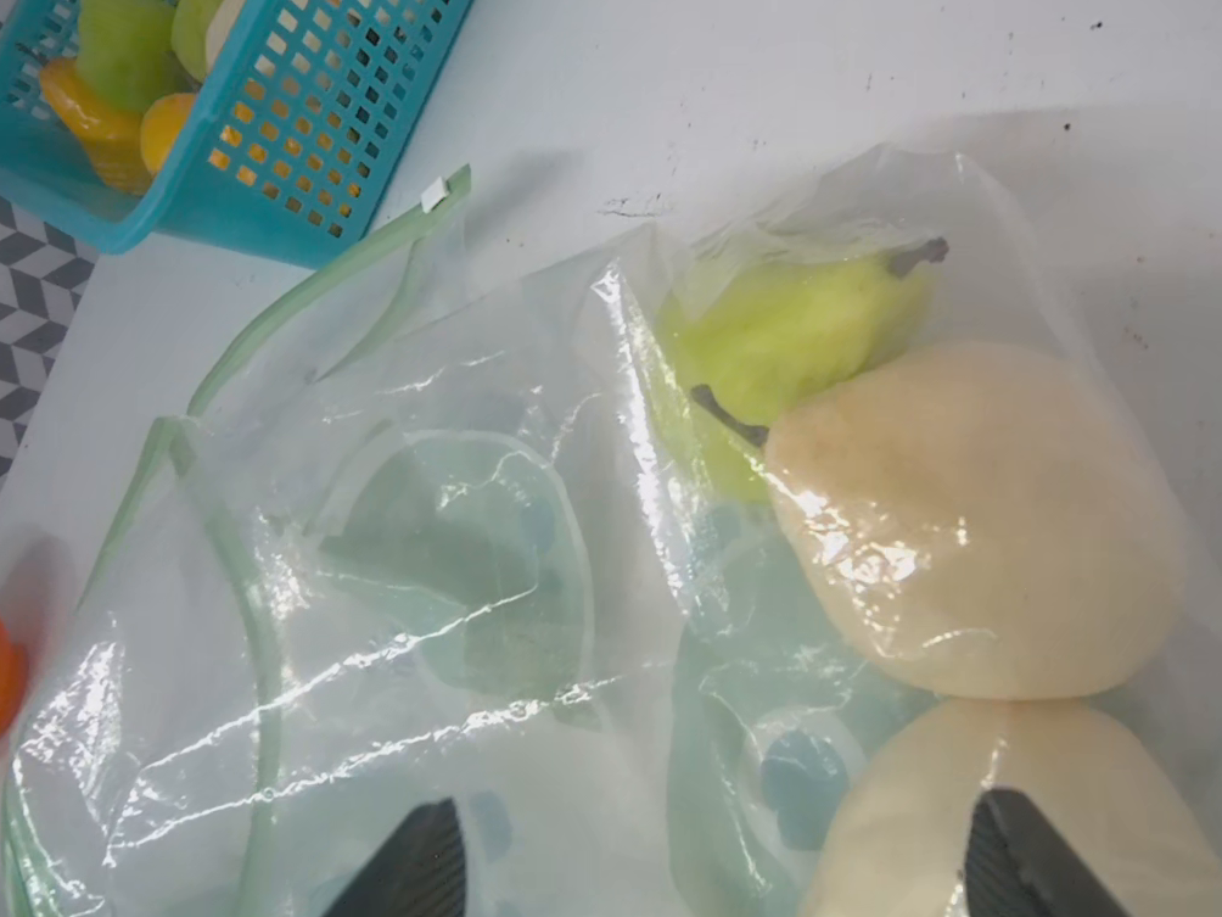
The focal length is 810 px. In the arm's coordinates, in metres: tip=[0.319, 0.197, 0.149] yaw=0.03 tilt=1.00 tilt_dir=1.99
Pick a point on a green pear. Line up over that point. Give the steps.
Green pear: at (800, 336)
Spot straight below the gripper: (880, 804)
Offset right in the image: about -0.005 m
Offset up in the image: about 0.089 m
Image right, in the arm's axes = (cos(yaw), sin(yaw)) = (cos(0.03), sin(0.03)) = (1.000, 0.030)
Image up, in the arm's axes = (-sin(yaw), cos(yaw)) = (-0.030, 1.000)
Move = offset right * image right + offset up * image up = -0.005 * (1.000, 0.030) + 0.089 * (-0.030, 1.000) = (-0.008, 0.089) m
New position = tip + move = (0.319, 0.197) + (-0.008, 0.089) = (0.311, 0.286) m
Length of the move = sqrt((-0.008)^2 + 0.089^2) = 0.089 m
Lined up before the move (within 0.02 m)? 0.089 >= 0.02, so no
